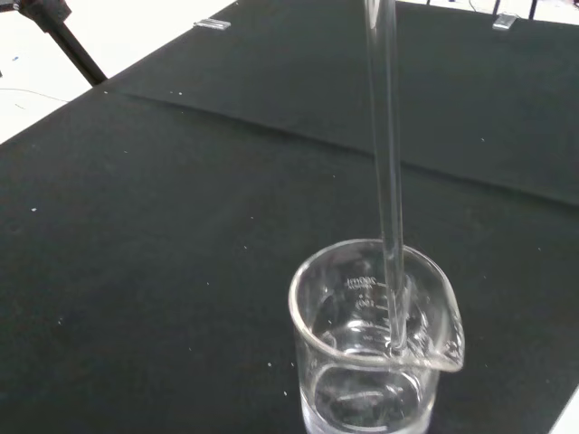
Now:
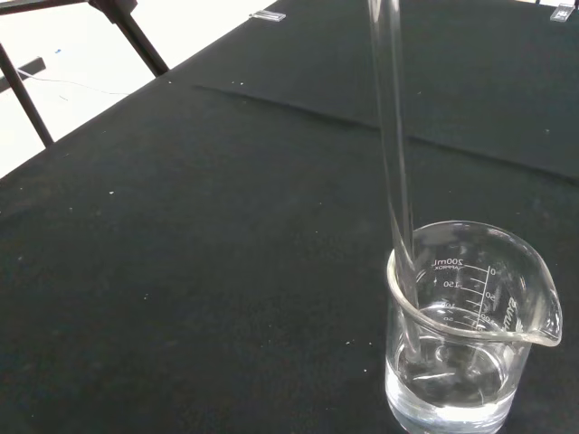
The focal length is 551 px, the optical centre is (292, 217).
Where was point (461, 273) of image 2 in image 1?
[374, 292]
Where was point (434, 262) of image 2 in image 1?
[347, 281]
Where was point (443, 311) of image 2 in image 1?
[359, 329]
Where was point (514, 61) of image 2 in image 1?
[453, 69]
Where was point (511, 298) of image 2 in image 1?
[422, 316]
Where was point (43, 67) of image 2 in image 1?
[1, 75]
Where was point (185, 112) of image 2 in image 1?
[120, 123]
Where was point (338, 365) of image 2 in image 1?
[259, 388]
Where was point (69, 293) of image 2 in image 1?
out of view
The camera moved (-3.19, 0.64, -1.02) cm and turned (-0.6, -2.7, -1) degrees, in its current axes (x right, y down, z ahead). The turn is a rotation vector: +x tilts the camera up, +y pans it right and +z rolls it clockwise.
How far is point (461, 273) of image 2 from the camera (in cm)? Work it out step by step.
Same point in image 1: (374, 292)
Lens distortion: small
Without the rotation = (374, 292) rotated by (0.6, 2.7, 1) degrees = (399, 288)
Parallax in x = 399 − 461 = -62 px
Pixels from centre = 399 − 292 = 107 px
Depth = (focal length × move right − pixels from centre × move ahead) ÷ parallax = (551 × (-3.19) − 107 × (-1.02)) ÷ (-62) = (-1757.69 − (-109.14)) ÷ (-62) = -1648.55 ÷ (-62) = 26.6 cm
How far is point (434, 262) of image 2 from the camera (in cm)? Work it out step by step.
Same point in image 1: (347, 281)
Lens distortion: small
Without the rotation = (347, 281) rotated by (0.6, 2.7, 1) degrees = (372, 277)
Parallax in x = 372 − 434 = -62 px
Pixels from centre = 372 − 292 = 80 px
Depth = (focal length × move right − pixels from centre × move ahead) ÷ parallax = (551 × (-3.19) − 80 × (-1.02)) ÷ (-62) = (-1757.69 − (-81.6)) ÷ (-62) = -1676.09 ÷ (-62) = 27.0 cm
